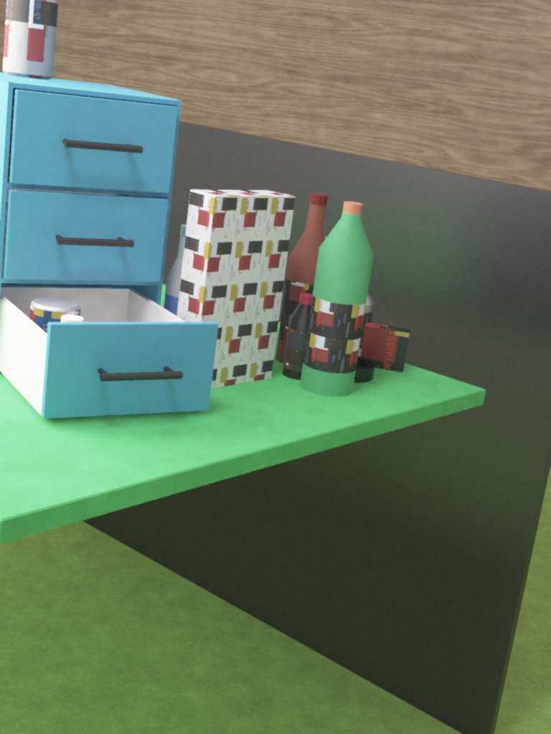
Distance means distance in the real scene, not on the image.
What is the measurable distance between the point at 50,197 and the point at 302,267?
0.471 meters

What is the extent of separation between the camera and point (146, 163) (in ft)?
5.402

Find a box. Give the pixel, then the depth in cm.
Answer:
(237, 276), 168.2 cm

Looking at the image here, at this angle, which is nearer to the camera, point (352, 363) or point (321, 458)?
point (352, 363)

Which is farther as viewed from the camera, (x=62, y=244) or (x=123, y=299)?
(x=123, y=299)

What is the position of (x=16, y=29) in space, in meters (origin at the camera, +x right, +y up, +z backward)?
(-0.414, 0.540, -1.724)

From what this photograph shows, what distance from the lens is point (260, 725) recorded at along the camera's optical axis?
7.685 feet

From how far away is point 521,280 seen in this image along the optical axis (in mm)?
2180

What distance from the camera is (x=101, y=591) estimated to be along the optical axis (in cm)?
282.4

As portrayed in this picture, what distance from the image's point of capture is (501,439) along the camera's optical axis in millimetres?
2254

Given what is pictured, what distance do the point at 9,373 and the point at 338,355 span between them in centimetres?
51.7

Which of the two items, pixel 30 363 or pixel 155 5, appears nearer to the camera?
pixel 30 363

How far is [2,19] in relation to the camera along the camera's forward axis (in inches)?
209.43

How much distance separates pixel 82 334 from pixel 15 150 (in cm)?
30.7

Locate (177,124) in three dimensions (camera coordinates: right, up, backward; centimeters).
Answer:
(-15.1, 37.5, -166.5)

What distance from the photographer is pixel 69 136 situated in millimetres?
1577

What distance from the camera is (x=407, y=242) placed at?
7.702ft

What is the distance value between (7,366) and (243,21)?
3.566m
